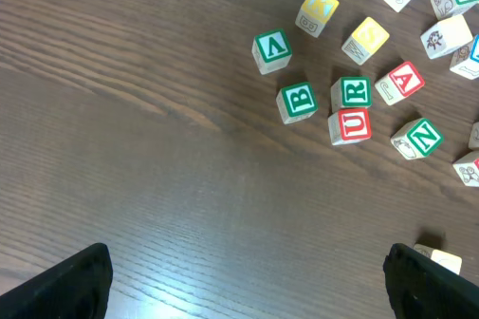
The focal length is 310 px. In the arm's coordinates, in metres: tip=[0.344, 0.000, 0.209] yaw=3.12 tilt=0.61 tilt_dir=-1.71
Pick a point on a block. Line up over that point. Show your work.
Block: pixel (476, 58)
Going straight down, the gripper lands at: (227, 218)
Error right in the image ≈ 0.253 m
Error up in the image ≈ 0.164 m
Image right, in the arm's axes = (cos(yaw), sin(yaw)) = (cos(3.12), sin(3.12)) = (-1.000, 0.022)
Image up, in the arm's axes = (-sin(yaw), cos(yaw)) = (-0.022, -1.000)
Move = error right × image right + error up × image up = 0.253 × (-1.000, 0.022) + 0.164 × (-0.022, -1.000) = (-0.257, -0.158) m
Target = tip + move = (0.344, 0.000) + (-0.257, -0.158) = (0.087, -0.158) m
Distance to move = √((-0.257)² + (-0.158)²) = 0.302 m
Already lined up (within 0.02 m)? 0.302 ≥ 0.02, so no
